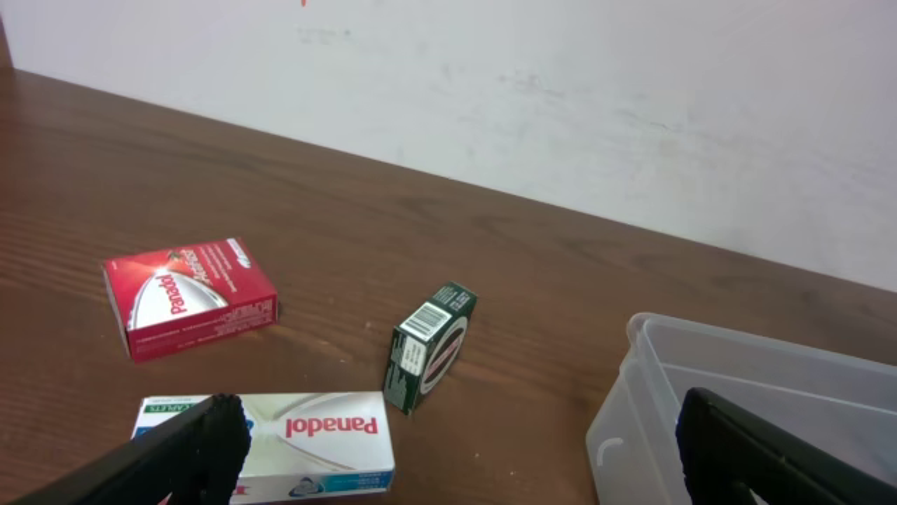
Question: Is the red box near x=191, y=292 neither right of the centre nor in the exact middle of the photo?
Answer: Yes.

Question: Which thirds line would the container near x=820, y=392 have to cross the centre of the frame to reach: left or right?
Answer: Left.

